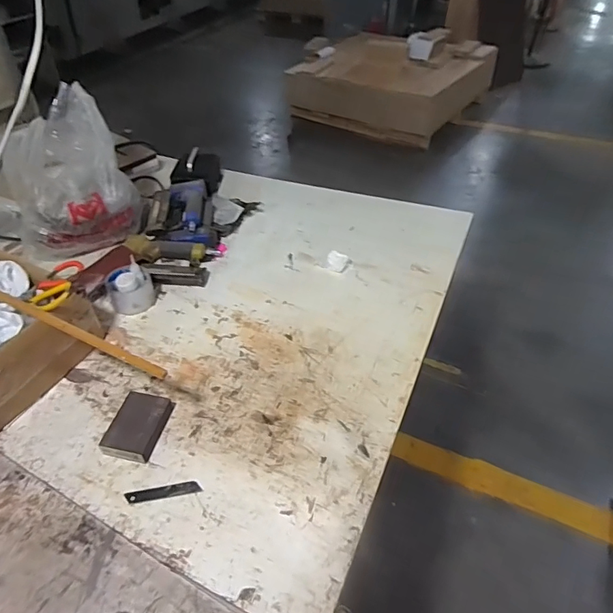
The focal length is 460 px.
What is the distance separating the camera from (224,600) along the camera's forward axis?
0.505 meters

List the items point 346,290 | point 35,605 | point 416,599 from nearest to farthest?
point 35,605
point 346,290
point 416,599

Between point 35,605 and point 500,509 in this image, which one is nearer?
point 35,605

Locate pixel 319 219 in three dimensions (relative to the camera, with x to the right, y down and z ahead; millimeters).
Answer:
(21, -208, 1153)

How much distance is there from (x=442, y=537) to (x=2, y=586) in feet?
4.267

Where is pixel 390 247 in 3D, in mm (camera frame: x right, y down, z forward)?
(175, -126, 1053)

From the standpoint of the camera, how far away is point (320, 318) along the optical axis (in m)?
0.882

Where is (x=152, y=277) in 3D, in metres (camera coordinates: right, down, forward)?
(-0.320, -0.056, 0.918)

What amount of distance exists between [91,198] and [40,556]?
0.691 meters

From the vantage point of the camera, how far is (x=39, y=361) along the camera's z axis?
0.706 metres

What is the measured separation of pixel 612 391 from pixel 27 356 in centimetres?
230.4

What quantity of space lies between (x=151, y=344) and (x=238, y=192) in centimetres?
57.6

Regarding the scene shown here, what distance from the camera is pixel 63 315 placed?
73.2cm

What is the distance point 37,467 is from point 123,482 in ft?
0.474

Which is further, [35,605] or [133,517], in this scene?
[133,517]

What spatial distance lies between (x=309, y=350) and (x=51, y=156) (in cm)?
71.7

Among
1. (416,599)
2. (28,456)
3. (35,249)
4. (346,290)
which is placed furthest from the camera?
(416,599)

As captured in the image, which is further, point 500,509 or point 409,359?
point 500,509

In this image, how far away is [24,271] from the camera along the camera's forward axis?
82.2cm

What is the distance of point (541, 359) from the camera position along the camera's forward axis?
2294 millimetres

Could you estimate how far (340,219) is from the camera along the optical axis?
1.149 meters

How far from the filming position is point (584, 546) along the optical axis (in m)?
1.411

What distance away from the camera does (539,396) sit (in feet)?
6.929
